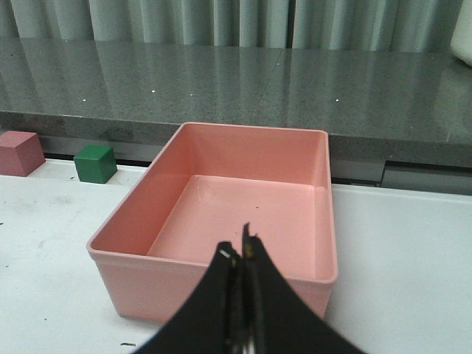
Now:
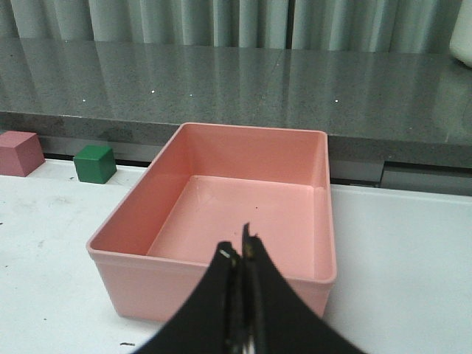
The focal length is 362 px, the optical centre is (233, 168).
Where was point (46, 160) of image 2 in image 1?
[46, 160]
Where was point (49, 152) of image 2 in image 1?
[50, 152]
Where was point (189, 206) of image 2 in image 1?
[189, 206]
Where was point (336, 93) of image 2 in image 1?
[337, 92]
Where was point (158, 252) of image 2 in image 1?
[159, 252]
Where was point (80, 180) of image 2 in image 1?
[80, 180]
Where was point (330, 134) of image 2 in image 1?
[330, 134]
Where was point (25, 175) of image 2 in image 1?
[25, 175]
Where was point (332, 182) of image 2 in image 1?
[333, 182]
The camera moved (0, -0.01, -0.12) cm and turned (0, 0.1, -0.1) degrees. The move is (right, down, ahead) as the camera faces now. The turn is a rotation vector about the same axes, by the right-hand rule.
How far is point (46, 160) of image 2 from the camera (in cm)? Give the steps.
Same point in image 1: (46, 160)
Lens distortion: small
Corrected for the turn = (46, 160) rotated by (0, -0.1, 0.1) degrees = (45, 160)
Shift in x = 45 - 46 = -1 px, too small to triangulate
Depth: about 71.3 cm
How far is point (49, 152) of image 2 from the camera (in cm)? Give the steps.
Same point in image 1: (50, 152)
Lens distortion: small
Corrected for the turn = (50, 152) rotated by (0, -0.1, 0.1) degrees = (49, 152)
Shift in x = 49 - 49 = 0 px, too small to triangulate
Depth: about 71.9 cm
